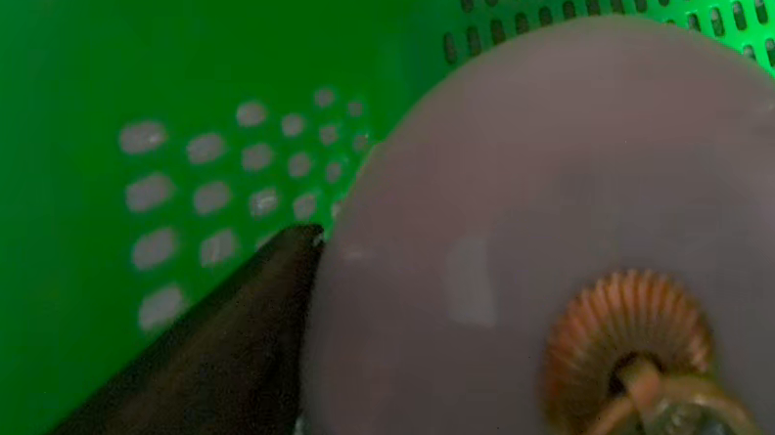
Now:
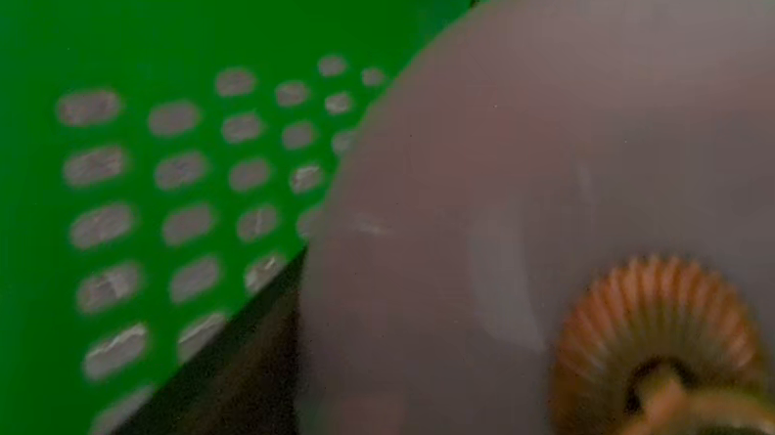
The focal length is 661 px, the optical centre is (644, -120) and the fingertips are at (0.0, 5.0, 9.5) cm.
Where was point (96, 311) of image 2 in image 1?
[148, 327]
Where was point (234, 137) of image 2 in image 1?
[251, 165]
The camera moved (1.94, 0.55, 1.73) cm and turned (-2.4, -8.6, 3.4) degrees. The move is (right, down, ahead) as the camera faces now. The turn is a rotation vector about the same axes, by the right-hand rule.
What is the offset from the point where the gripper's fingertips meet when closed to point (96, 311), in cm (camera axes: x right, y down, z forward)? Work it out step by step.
Same point in image 1: (148, 327)
Lens distortion: small
With the camera's turn undone = (148, 327) rotated by (2.4, 8.6, -3.4) degrees = (321, 273)
Parallax in x = 321 - 96 = 225 px
Pixels from centre = 321 - 644 = -323 px
Depth = (focal length * move right - pixels from centre * move ahead) / parallax = (661 * 1.94 - (-323) * 1.73) / 225 = (1282.34 - (-558.79)) / 225 = 1841.13 / 225 = 8.2 cm
Right of the camera: about -6.8 cm
Down from the camera: about 5.0 cm
Offset = (right, down, depth) - fingertips = (-6.8, 5.0, 8.2) - (0.0, 5.0, 9.5) = (-6.8, 0.0, -1.3) cm
Would the fingertips close on that exact spot? no
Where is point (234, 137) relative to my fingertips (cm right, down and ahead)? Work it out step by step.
Same point in image 1: (251, 165)
Lens distortion: small
With the camera's turn undone = (251, 165) rotated by (2.4, 8.6, -3.4) degrees = (395, 132)
Parallax in x = 395 - 234 = 161 px
Pixels from centre = 395 - 644 = -249 px
Depth = (focal length * move right - pixels from centre * move ahead) / parallax = (661 * 1.94 - (-249) * 1.73) / 161 = (1282.34 - (-430.77)) / 161 = 1713.11 / 161 = 10.6 cm
Right of the camera: about -6.6 cm
Down from the camera: about 3.9 cm
Offset = (right, down, depth) - fingertips = (-6.6, 3.9, 10.6) - (0.0, 5.0, 9.5) = (-6.6, -1.1, 1.1) cm
Would the fingertips close on that exact spot? no
